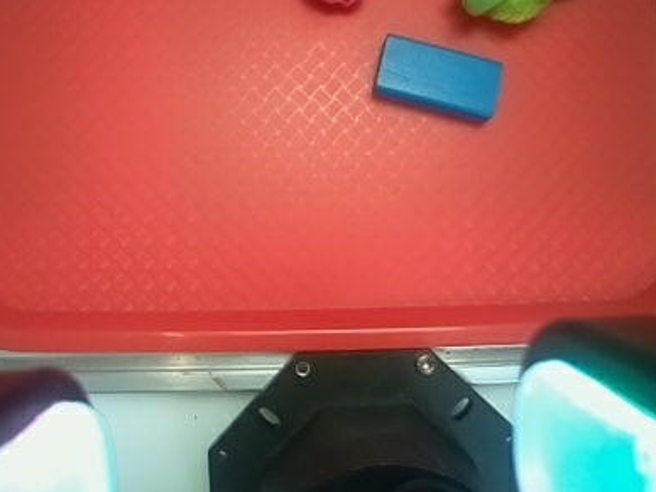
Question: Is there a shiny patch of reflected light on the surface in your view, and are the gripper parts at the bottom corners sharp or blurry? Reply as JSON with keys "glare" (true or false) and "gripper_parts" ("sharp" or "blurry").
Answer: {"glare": true, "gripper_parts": "blurry"}

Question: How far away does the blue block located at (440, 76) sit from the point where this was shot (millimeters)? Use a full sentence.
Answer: From where the picture was taken, the blue block located at (440, 76) is about 281mm away.

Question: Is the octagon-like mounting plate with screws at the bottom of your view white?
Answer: No, it's black.

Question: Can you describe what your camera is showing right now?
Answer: I'm looking down at a textured red tray holding a blue rectangular block, with a green object and a bit of something reddish-pink cut off at the top edge, and a black mount and blurry gripper parts at the bottom.

